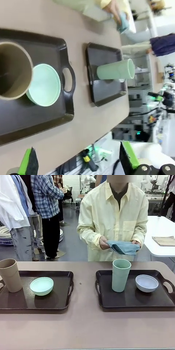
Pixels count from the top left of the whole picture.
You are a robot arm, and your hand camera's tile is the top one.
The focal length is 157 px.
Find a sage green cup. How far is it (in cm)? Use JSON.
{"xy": [116, 69], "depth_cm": 65.2}
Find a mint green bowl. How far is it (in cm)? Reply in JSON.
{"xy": [45, 85], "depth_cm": 41.7}
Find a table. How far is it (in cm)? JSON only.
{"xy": [0, 7], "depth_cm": 35.8}
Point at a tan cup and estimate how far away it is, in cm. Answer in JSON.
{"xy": [4, 69], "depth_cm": 30.0}
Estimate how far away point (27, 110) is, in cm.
42.5
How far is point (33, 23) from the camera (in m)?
0.45
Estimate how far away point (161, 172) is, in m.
0.08
